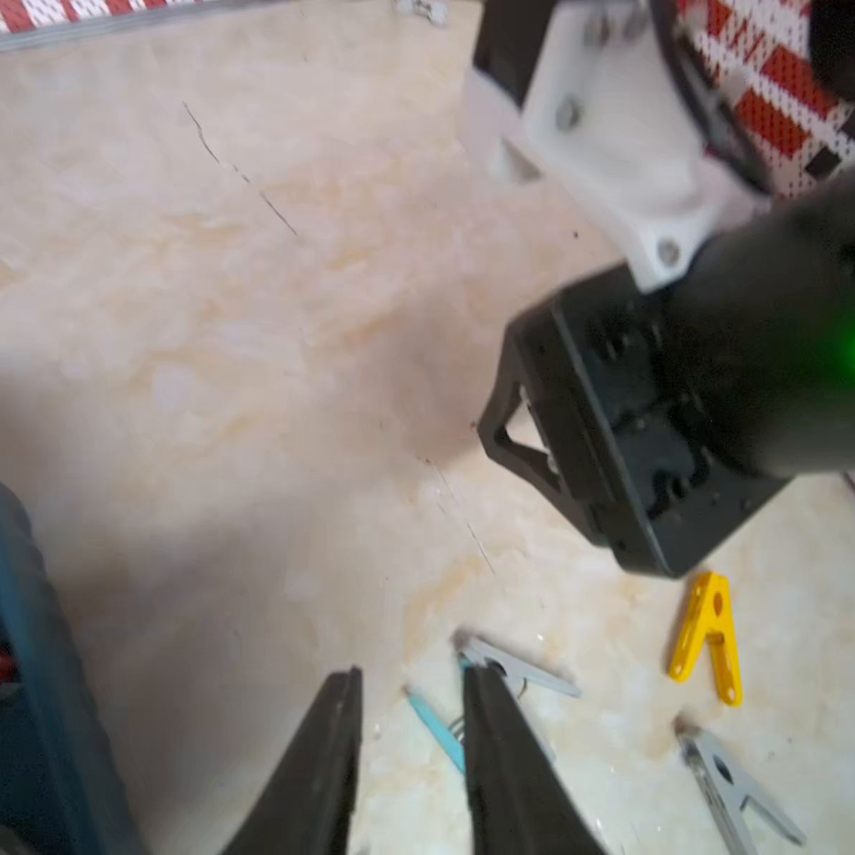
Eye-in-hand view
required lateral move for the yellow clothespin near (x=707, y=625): right
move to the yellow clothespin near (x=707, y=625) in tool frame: right 14.8 cm, down 10.2 cm and forward 10.7 cm
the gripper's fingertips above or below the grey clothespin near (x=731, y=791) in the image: above
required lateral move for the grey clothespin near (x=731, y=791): right
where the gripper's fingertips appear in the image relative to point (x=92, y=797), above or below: above
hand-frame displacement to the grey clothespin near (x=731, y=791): right 14.2 cm, down 14.1 cm and forward 5.7 cm
